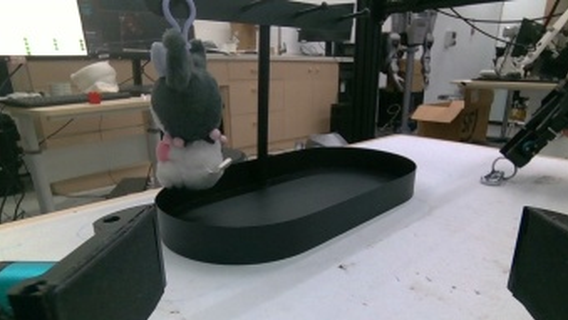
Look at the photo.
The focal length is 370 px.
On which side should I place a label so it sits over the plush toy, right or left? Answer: left
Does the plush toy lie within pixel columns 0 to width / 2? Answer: yes
